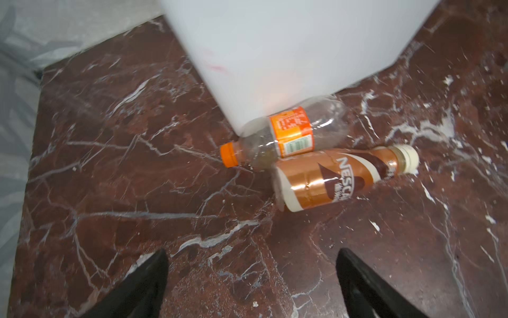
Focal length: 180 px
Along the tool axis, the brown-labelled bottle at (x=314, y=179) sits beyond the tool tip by 9.0 centimetres.
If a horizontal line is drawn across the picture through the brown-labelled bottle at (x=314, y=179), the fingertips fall below it.
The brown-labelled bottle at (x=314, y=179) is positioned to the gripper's right.
